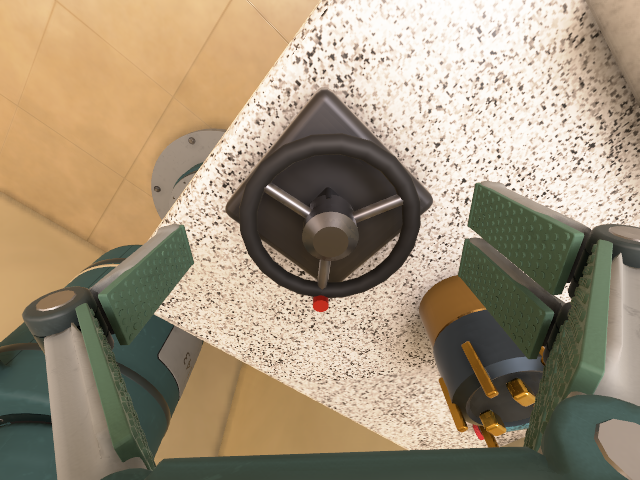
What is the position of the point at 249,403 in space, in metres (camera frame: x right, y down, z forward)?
(-0.284, 0.659, 1.191)

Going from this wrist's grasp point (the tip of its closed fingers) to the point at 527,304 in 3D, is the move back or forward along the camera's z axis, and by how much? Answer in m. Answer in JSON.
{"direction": "back", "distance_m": 0.050}

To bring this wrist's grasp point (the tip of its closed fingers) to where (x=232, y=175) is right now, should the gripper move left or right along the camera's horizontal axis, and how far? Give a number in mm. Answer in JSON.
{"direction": "left", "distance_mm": 79}

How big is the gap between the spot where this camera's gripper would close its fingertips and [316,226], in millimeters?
10

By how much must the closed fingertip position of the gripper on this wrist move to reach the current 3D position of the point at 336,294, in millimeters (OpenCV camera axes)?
(8, 42, 46)

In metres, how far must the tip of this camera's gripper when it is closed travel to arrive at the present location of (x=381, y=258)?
0.135

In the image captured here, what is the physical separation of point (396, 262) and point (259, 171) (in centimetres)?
11.1

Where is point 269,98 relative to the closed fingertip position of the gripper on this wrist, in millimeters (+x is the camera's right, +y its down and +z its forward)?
(-42, -106, 48)

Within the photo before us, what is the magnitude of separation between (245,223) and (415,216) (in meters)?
0.110

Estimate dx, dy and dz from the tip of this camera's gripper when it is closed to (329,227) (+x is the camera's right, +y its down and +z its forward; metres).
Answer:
(0.002, -0.006, 0.001)

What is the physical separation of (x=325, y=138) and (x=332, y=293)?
0.112 metres

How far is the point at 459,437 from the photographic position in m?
0.467

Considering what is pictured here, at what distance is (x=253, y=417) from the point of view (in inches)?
43.50

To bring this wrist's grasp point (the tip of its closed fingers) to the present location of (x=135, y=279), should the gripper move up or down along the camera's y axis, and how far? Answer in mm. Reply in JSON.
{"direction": "down", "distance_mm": 18}

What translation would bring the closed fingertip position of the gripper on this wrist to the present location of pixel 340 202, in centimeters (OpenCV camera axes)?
(0.9, -2.4, 1.8)

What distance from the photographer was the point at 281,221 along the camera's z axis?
0.231 meters

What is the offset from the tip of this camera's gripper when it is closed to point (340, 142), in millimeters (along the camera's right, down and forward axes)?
(8, -54, -10)

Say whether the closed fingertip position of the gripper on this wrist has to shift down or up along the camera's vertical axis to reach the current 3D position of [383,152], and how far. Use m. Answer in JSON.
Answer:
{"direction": "up", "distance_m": 0.050}

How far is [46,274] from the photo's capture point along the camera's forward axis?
113.5cm

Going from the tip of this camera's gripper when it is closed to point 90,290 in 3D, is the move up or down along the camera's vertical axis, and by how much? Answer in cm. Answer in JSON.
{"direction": "down", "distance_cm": 2.1}
